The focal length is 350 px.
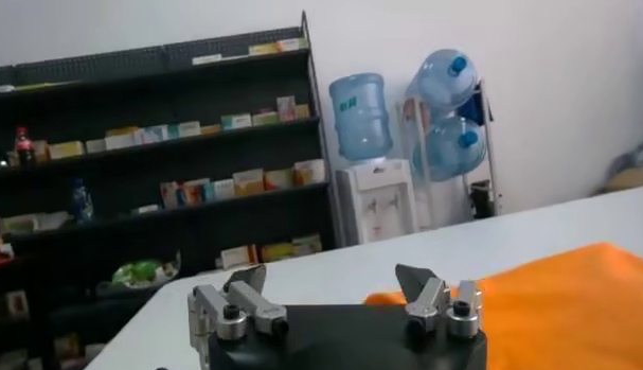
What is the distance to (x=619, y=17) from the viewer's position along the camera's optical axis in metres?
2.157

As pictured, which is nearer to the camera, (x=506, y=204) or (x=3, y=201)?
(x=3, y=201)

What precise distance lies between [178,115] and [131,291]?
2.975ft

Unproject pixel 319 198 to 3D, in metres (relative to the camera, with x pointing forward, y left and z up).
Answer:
(1.933, 0.013, -0.077)

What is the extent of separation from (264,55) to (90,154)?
92.5cm

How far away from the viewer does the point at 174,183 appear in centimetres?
180.5

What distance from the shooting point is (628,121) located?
2.210m

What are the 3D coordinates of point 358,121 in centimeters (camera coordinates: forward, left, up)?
(165.4, -17.5, 30.0)

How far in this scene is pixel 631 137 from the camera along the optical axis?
221.9 cm

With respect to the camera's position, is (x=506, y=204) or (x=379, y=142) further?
(x=506, y=204)

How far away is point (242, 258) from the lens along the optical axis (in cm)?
180.3

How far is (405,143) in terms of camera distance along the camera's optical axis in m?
1.895

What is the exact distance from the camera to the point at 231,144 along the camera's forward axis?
1.871m

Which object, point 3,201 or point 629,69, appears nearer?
point 3,201

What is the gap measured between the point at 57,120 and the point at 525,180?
2.663 metres

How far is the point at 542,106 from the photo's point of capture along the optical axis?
2126mm

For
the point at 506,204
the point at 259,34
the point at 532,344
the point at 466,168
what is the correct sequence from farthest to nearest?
1. the point at 506,204
2. the point at 259,34
3. the point at 466,168
4. the point at 532,344

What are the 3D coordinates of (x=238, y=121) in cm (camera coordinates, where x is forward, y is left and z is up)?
(173.0, 41.2, 31.5)

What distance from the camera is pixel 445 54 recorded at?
1585 mm

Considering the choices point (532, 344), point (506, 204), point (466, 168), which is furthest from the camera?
point (506, 204)

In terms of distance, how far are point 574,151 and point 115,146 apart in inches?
102.95

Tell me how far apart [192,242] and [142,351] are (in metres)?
1.567

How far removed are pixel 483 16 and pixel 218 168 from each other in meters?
1.761
